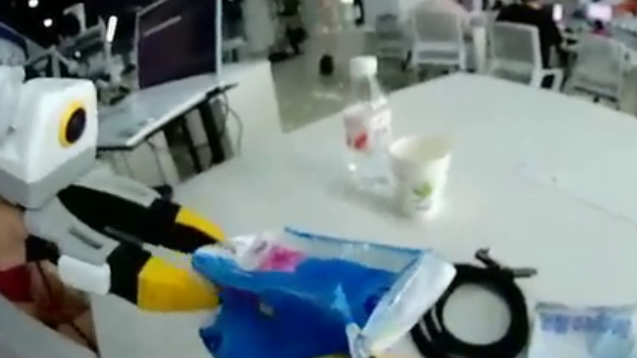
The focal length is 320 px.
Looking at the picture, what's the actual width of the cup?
59 mm.
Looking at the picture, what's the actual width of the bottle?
58 mm.
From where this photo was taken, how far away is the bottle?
368 mm.
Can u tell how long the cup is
96 mm.
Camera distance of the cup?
340 mm.
